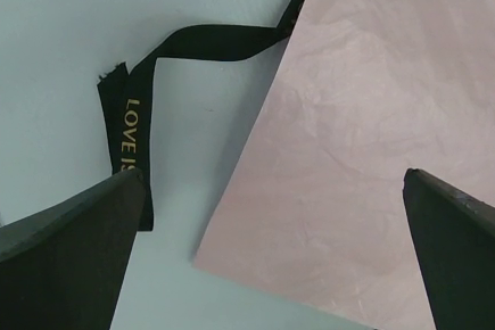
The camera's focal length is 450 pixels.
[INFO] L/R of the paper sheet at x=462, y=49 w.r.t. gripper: Right.
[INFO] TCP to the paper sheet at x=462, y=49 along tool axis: 14.9 cm.
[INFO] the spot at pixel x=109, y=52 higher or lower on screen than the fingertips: Higher.
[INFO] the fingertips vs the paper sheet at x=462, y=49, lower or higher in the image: Lower.
